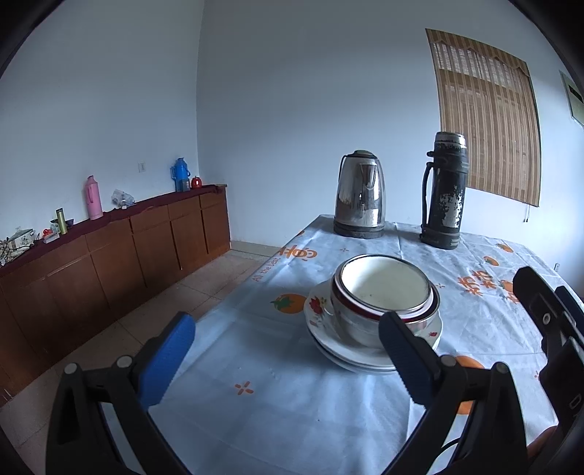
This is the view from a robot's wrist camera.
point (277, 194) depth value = 217 cm
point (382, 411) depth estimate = 16 cm
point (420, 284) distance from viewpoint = 22 cm
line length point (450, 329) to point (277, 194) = 205 cm
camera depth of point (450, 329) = 25 cm
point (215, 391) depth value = 19 cm
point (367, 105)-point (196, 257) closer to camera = Point (367, 105)
